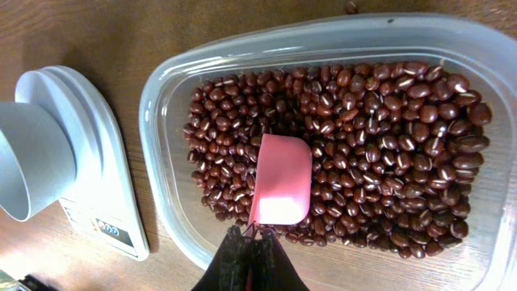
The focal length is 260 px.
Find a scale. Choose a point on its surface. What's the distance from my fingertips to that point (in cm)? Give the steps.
Where the fingertips would meet: pixel (255, 241), depth ≈ 9.5 cm
Scale: pixel (98, 201), depth ≈ 29.4 cm
Ahead = object depth - fingertip depth = 29.4 - 9.5 = 19.9 cm
Right of the fingertips ≈ -17.9 cm
Down from the fingertips ≈ 2.9 cm
Straight-line distance = √(ahead² + right² + down²) = √(19.9² + (-17.9)² + 2.9²) = 26.9 cm
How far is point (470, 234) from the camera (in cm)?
14.2
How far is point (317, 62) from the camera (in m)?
0.111
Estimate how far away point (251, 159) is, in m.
0.134
